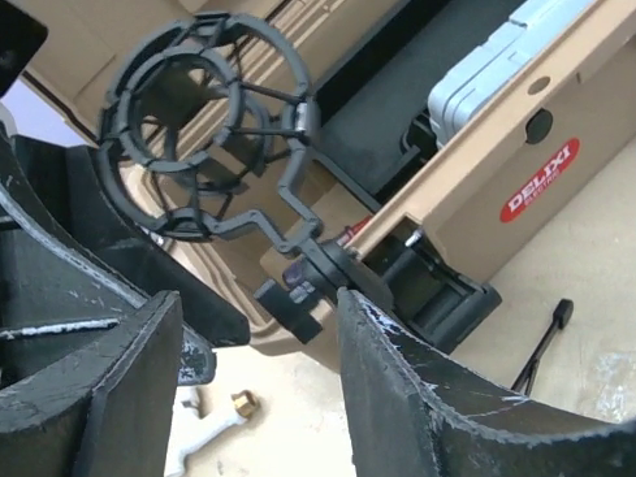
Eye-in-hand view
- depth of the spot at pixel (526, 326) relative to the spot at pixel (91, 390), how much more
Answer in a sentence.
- The distance from the camera to the spot at pixel (526, 326) exceeds that to the spot at pixel (91, 390) by 36.4 cm.
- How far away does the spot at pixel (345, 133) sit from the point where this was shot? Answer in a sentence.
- The depth at the spot at pixel (345, 133) is 52.8 cm.
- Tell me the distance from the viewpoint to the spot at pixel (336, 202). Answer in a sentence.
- The distance from the camera to the spot at pixel (336, 202) is 57.8 cm.
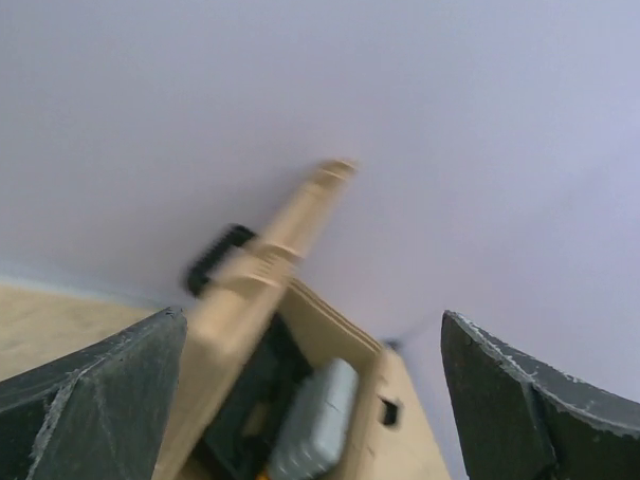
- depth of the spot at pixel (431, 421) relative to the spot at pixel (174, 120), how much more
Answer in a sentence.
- The distance from the camera to the spot at pixel (431, 421) exceeds that to the spot at pixel (174, 120) by 47.7 cm.
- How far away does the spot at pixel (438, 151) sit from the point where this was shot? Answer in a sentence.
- The depth at the spot at pixel (438, 151) is 71.6 cm.
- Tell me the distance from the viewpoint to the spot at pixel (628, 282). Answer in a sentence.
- The distance from the camera to the spot at pixel (628, 282) is 82.4 cm.
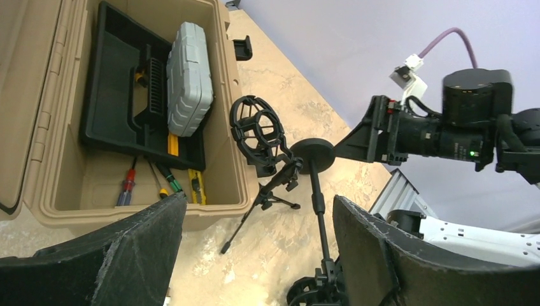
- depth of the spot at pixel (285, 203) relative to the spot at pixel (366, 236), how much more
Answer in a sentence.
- The distance from the camera to the spot at pixel (285, 203) exceeds that to the spot at pixel (366, 236) by 47.7 cm.
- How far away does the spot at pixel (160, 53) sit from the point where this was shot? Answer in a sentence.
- The depth at the spot at pixel (160, 53) is 56.4 cm.
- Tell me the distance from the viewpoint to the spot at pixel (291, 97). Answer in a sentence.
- The distance from the camera to the spot at pixel (291, 97) is 77.7 cm.
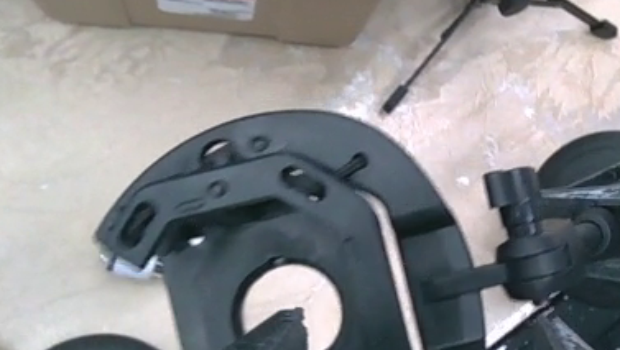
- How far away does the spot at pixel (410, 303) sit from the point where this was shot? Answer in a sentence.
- The depth at the spot at pixel (410, 303) is 17.6 cm.
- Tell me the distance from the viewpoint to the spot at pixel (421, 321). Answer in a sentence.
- The distance from the camera to the spot at pixel (421, 321) is 17.5 cm.
